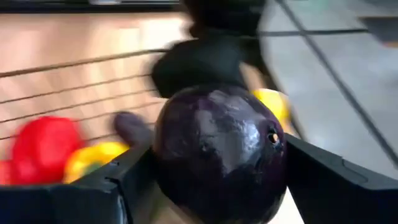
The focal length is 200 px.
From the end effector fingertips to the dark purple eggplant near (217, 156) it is 1.5in.
